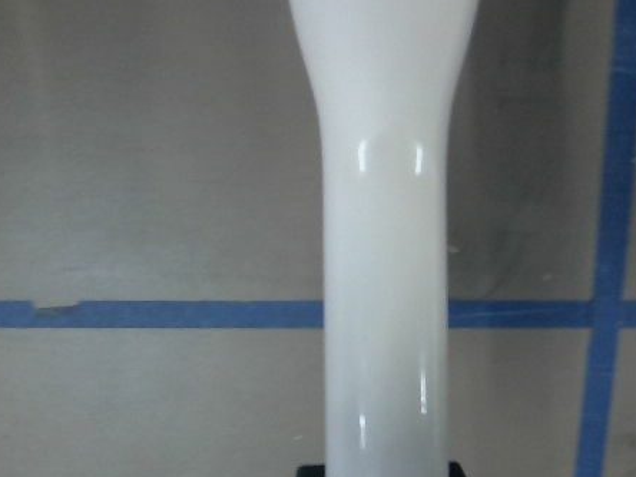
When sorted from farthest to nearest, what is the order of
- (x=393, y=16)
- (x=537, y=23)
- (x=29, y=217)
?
(x=29, y=217)
(x=537, y=23)
(x=393, y=16)

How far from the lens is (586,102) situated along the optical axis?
196 mm

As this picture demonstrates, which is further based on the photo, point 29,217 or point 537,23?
point 29,217

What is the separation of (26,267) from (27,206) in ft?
0.07

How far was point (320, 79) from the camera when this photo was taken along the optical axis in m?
0.13

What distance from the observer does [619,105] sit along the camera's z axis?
195 millimetres

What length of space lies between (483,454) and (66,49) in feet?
0.62

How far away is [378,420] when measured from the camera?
0.12 meters

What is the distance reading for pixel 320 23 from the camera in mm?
127

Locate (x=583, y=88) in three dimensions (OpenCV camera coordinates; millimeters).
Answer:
(77, -44, 195)

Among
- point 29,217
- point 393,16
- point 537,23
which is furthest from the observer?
point 29,217

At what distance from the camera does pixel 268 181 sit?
0.21 meters

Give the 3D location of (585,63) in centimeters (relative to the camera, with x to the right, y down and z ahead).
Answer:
(7.7, -5.0, 19.3)

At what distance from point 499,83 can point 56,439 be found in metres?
0.19

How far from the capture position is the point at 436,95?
126 millimetres

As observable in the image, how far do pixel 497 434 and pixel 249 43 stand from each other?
152mm

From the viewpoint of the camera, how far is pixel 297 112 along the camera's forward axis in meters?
0.20

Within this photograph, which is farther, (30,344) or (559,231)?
(30,344)

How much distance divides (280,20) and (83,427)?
154mm

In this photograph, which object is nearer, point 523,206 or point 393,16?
point 393,16

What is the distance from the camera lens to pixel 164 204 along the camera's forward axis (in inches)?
8.31

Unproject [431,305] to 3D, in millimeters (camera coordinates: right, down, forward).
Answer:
(21, 13, 124)

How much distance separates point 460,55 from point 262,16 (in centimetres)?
8.2
